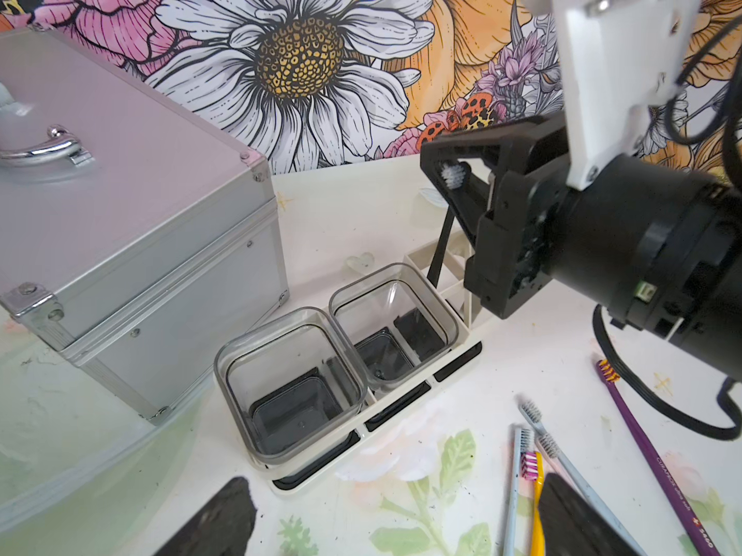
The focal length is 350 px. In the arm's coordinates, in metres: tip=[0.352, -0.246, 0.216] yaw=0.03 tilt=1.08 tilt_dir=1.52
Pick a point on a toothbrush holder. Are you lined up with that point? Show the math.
Toothbrush holder: at (472, 321)
Spot straight below the gripper: (358, 535)
Offset right in the picture: about 0.068 m
Offset up in the picture: about 0.117 m
Picture right, in the arm's axes = (cos(yaw), sin(yaw)) = (cos(0.03), sin(0.03)) = (1.000, 0.030)
Picture up, in the arm's axes = (-sin(yaw), cos(yaw)) = (-0.030, 1.000)
Move = offset right * picture right + offset up * picture up = 0.068 * (1.000, 0.030) + 0.117 * (-0.030, 1.000) = (0.064, 0.119) m
New position = tip + move = (0.352, -0.246) + (0.064, 0.119) = (0.416, -0.127) m
Length of the move = sqrt(0.064^2 + 0.119^2) = 0.135 m
Lined up (within 0.02 m)? 0.135 >= 0.02, so no
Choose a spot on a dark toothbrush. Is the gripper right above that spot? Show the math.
Dark toothbrush: at (442, 241)
Spot straight below the gripper: (358, 535)
Offset right in the picture: about 0.047 m
Offset up in the picture: about 0.178 m
Picture right, in the arm's axes = (cos(yaw), sin(yaw)) = (cos(0.03), sin(0.03)) = (1.000, 0.030)
Picture up, in the arm's axes = (-sin(yaw), cos(yaw)) = (-0.030, 1.000)
Move = offset right * picture right + offset up * picture up = 0.047 * (1.000, 0.030) + 0.178 * (-0.030, 1.000) = (0.042, 0.179) m
New position = tip + move = (0.352, -0.246) + (0.042, 0.179) = (0.394, -0.067) m
Length of the move = sqrt(0.042^2 + 0.179^2) = 0.184 m
Lined up (within 0.02 m)? 0.184 >= 0.02, so no
